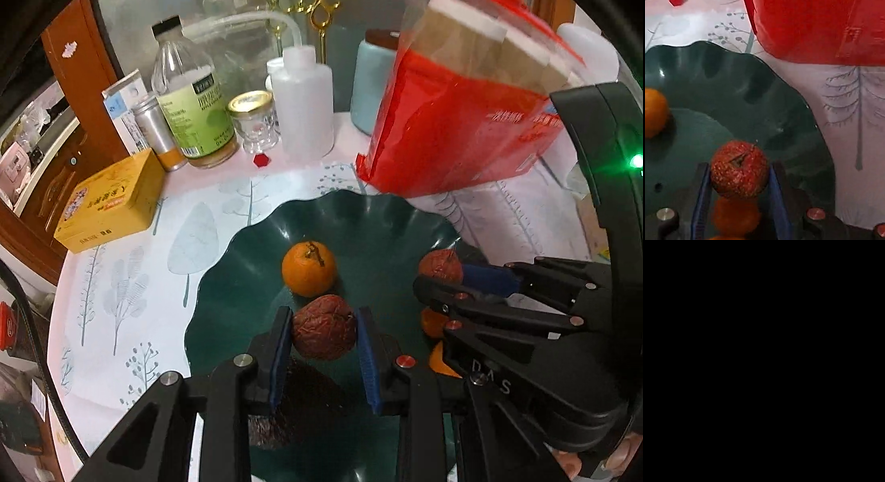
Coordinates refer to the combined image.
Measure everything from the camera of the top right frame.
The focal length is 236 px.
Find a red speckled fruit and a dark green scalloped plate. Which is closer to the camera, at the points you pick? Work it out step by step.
Red speckled fruit: pixel (739, 173), depth: about 10.6 cm
Dark green scalloped plate: pixel (777, 89), depth: about 15.7 cm
Depths: 10.6 < 15.7
Answer: red speckled fruit
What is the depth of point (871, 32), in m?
0.13
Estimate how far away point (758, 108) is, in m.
0.16
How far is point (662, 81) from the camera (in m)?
0.19
